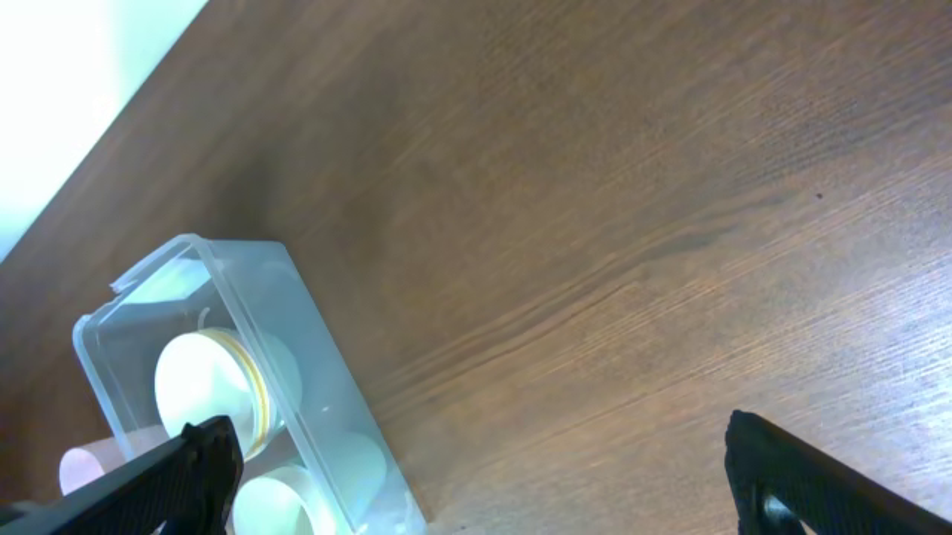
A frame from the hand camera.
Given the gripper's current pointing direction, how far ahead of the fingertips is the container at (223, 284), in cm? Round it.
24 centimetres.

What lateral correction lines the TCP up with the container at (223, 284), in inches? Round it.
Left 7 inches.

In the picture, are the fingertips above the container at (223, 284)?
No.

